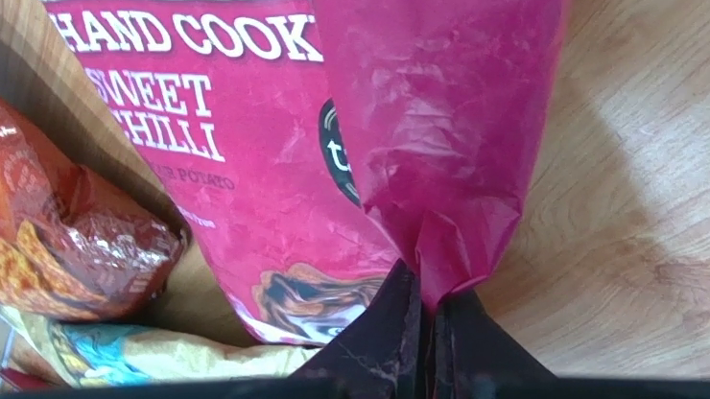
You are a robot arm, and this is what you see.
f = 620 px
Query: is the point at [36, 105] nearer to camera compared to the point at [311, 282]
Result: nope
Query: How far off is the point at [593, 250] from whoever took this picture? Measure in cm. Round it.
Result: 19 cm
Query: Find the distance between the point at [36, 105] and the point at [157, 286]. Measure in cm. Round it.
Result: 10 cm
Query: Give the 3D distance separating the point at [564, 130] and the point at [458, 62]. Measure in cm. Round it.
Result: 7 cm
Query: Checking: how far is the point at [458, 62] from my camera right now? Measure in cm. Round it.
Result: 11 cm
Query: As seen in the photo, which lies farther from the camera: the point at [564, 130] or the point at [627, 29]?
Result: the point at [564, 130]
